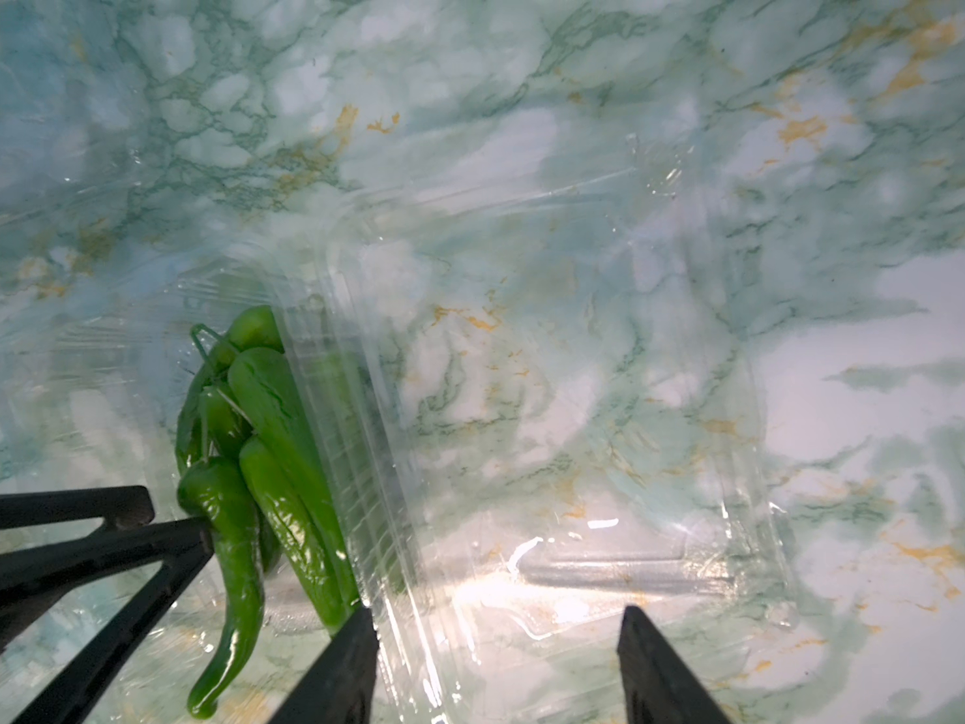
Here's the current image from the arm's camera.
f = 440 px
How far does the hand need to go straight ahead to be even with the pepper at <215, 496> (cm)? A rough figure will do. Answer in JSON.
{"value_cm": 6}

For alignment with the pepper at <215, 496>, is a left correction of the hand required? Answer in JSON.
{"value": true}

